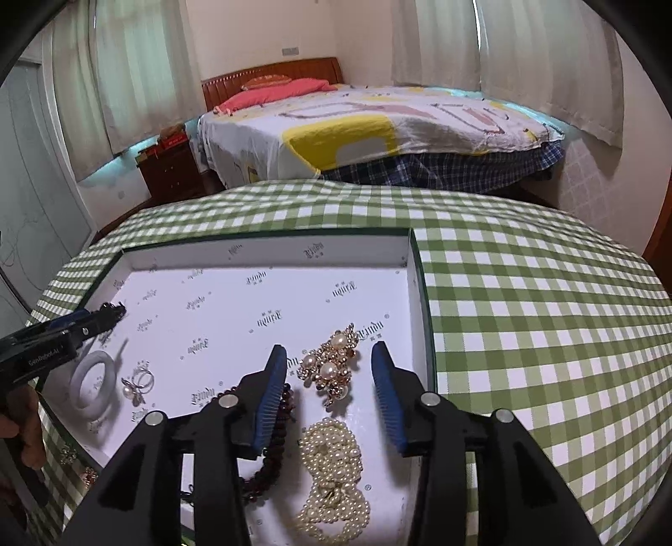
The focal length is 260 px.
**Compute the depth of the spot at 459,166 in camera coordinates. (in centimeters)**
Approx. 53.4cm.

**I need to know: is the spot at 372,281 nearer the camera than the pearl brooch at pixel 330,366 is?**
Nope.

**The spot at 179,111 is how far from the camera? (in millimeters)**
Approx. 1491mm.

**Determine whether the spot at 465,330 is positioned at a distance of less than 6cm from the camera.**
Nope.

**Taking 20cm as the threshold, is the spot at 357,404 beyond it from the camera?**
Nope.

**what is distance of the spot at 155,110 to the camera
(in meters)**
Approx. 1.375m.

